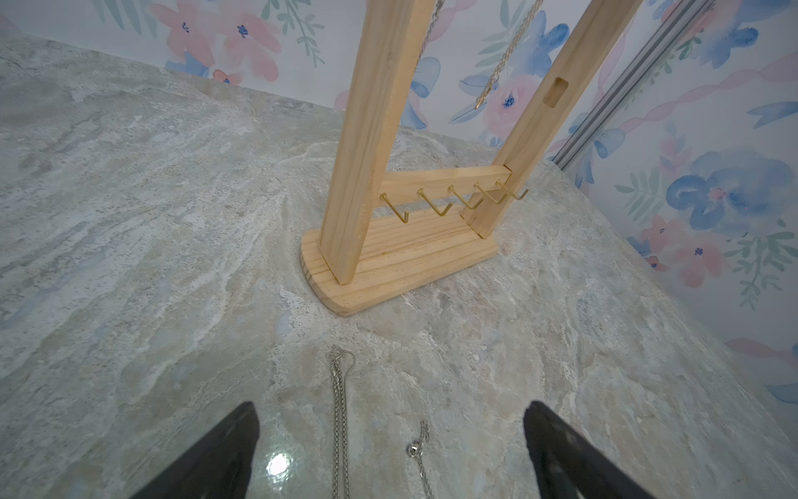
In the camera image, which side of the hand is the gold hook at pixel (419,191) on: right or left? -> right
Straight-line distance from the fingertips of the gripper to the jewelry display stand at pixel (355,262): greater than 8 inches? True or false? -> false
